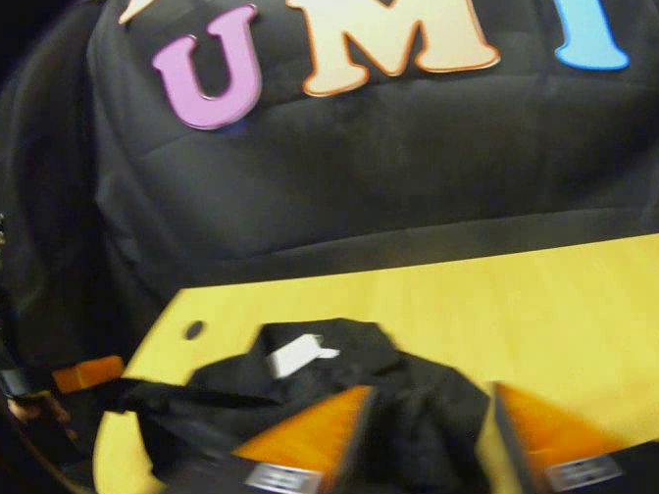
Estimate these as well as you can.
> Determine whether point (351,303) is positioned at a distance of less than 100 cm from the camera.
Yes
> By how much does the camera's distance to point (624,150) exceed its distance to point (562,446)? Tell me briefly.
Along the optical axis, point (624,150) is offset behind point (562,446) by 36.8 cm.
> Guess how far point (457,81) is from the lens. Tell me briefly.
From the viewpoint of this photo, point (457,81) is 47.2 cm away.
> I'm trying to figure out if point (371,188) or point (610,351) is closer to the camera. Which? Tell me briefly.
Comparing point (371,188) with point (610,351), the nearer to the camera is point (610,351).
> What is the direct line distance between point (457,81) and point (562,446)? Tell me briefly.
distance from point (457,81) to point (562,446) is roughly 59.5 cm
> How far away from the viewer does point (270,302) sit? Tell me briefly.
The z-distance from the camera to point (270,302) is 55.6 cm.
